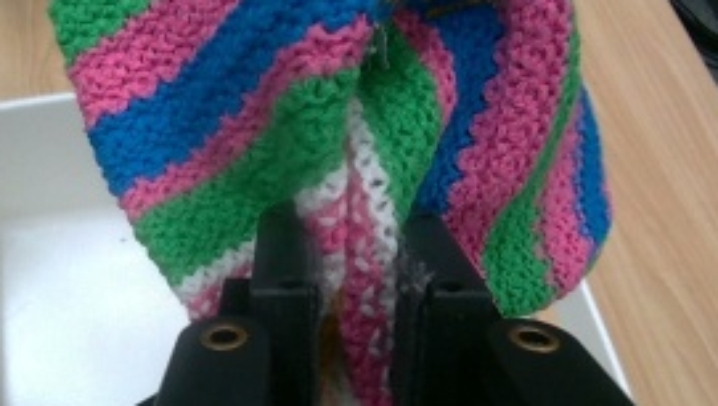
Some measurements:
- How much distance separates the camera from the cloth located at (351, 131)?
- 9.1 cm.
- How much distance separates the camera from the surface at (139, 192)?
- 9.6 cm.
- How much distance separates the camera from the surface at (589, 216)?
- 12.4 cm.
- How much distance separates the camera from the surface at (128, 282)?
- 28.4 cm.
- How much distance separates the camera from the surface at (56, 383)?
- 25.6 cm.
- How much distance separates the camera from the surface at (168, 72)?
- 9.3 cm.
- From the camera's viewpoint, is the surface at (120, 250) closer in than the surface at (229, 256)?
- No.
